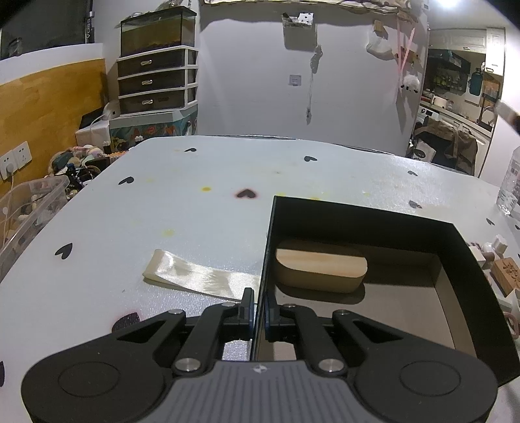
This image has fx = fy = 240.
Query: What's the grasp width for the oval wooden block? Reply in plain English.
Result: Somewhere near 0.045 m.
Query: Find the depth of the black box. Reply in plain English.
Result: About 0.212 m.
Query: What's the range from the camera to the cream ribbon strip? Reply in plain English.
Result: Around 0.224 m.
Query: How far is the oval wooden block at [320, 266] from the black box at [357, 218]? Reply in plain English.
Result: Around 0.058 m, point to point.
